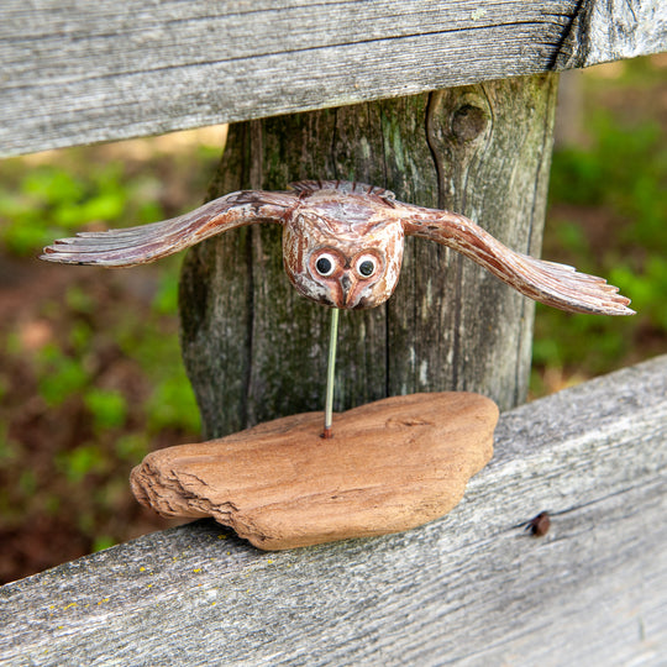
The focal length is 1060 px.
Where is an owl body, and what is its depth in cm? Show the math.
Position in the image: (343, 245)
Edge pixels: (52, 245), (625, 299)
Size in pixels = √((625 - 52)² + (299 - 245)²) = 576 px
True size ≈ 24.2 cm
Distance = focal length × true size / size in pixels = 1060 × 24.2 / 576 = 44.5 cm
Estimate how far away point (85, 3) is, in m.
0.359
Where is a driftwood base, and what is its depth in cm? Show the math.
Position in the image: (329, 474)
Edge pixels: (138, 499), (492, 445)
Size in pixels = √((492 - 138)² + (499 - 445)²) = 358 px
True size ≈ 16.2 cm
Distance = focal length × true size / size in pixels = 1060 × 16.2 / 358 = 48.0 cm
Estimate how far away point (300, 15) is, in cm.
38.4
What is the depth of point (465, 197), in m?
0.504
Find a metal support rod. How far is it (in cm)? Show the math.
Position in the image: (331, 374)
Edge pixels: (327, 437), (335, 308)
Size in pixels = √((335 - 327)² + (437 - 308)²) = 129 px
True size ≈ 6.2 cm
Distance = focal length × true size / size in pixels = 1060 × 6.2 / 129 = 50.9 cm
